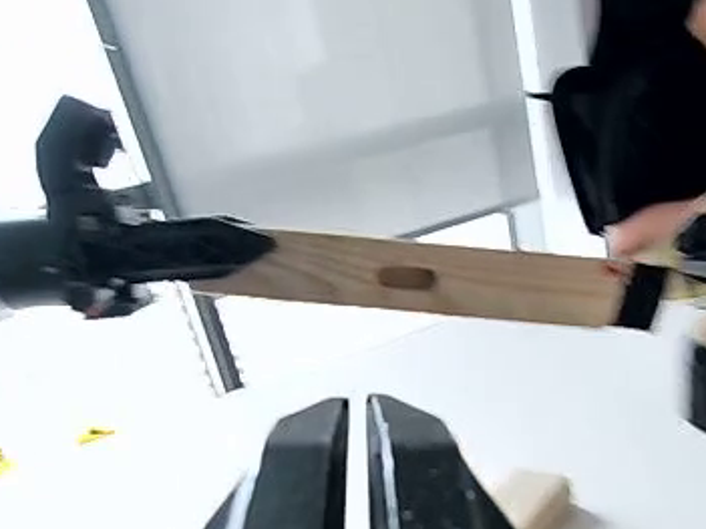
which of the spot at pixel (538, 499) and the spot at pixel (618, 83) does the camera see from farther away The spot at pixel (618, 83).
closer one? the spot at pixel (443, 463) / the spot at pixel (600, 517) The spot at pixel (443, 463).
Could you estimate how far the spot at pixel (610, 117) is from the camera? 1.195 m.
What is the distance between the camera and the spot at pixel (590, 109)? 1.268 m.
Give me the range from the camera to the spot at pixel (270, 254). 0.290 m.
